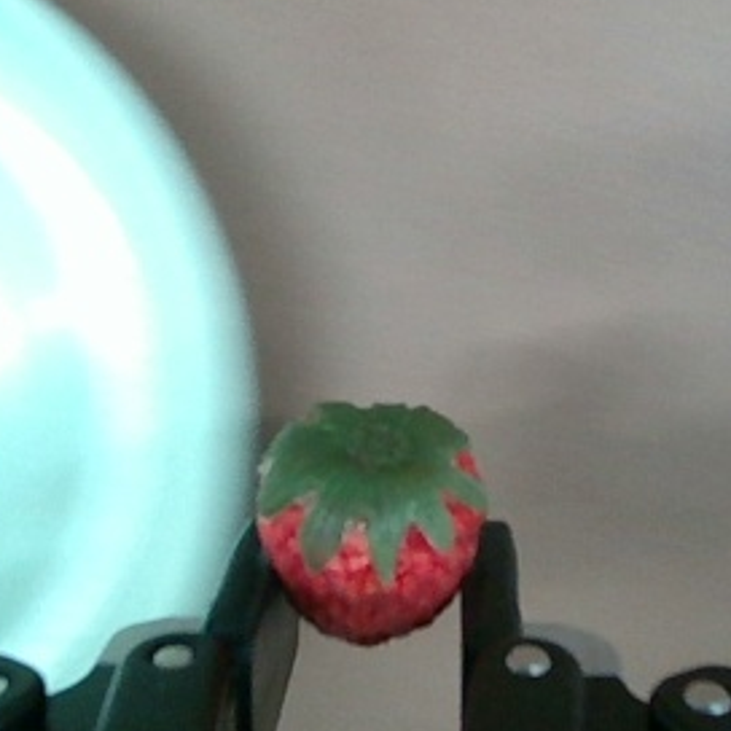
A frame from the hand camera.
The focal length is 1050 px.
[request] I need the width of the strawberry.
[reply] 31 millimeters.
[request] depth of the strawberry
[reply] 136 millimeters.
